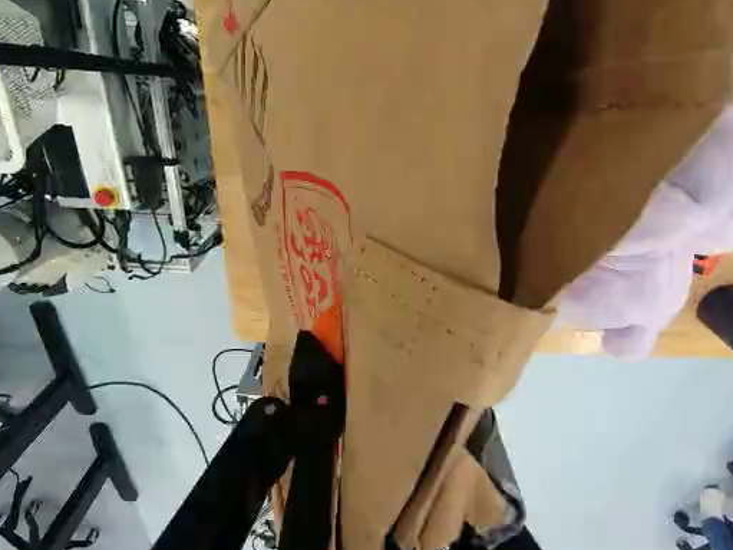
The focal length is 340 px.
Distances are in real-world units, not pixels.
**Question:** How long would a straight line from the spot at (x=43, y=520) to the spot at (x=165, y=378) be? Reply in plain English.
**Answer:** The actual distance between the spot at (x=43, y=520) and the spot at (x=165, y=378) is close to 148.5 centimetres.

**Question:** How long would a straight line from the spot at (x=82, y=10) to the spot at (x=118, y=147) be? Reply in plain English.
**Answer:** The actual distance between the spot at (x=82, y=10) and the spot at (x=118, y=147) is close to 19.3 centimetres.

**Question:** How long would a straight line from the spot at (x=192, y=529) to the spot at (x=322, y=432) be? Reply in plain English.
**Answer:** The actual distance between the spot at (x=192, y=529) and the spot at (x=322, y=432) is close to 4.3 centimetres.

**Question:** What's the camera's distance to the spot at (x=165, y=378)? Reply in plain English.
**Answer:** The depth of the spot at (x=165, y=378) is 146.2 centimetres.

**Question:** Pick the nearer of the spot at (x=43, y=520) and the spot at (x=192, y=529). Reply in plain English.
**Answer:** Between the spot at (x=43, y=520) and the spot at (x=192, y=529), the lens is nearest to the spot at (x=192, y=529).

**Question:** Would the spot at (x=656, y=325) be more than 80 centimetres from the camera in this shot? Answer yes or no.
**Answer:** No.

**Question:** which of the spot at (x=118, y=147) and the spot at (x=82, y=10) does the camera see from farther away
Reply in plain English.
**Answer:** In this photo, of the spot at (x=118, y=147) and the spot at (x=82, y=10), the more distant one is the spot at (x=118, y=147).

